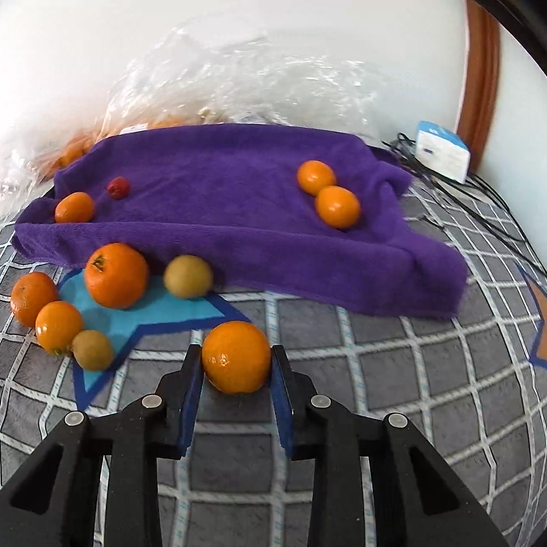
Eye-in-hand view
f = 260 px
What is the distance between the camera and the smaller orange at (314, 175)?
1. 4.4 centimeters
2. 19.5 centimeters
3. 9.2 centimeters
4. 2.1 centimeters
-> 2. 19.5 centimeters
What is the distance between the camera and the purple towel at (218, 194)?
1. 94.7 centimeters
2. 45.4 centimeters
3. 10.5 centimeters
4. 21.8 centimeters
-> 4. 21.8 centimeters
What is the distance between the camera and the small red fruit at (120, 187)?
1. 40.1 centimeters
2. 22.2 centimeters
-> 2. 22.2 centimeters
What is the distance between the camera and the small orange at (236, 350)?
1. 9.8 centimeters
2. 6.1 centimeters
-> 1. 9.8 centimeters
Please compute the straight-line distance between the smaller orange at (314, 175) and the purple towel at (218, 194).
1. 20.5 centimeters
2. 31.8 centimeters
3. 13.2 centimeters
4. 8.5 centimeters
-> 4. 8.5 centimeters
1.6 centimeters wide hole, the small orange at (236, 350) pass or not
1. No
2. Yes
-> 1. No
